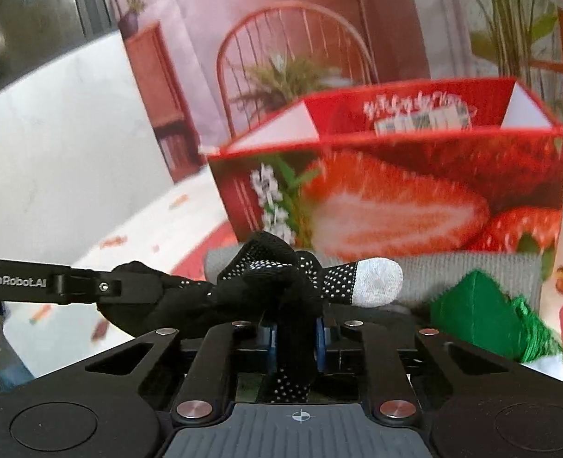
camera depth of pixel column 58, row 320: 37.7 centimetres
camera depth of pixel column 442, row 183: 22.0 centimetres
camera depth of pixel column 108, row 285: 23.0 centimetres
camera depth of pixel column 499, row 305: 16.0 centimetres
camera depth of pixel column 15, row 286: 17.8 centimetres
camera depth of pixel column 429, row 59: 55.9 centimetres
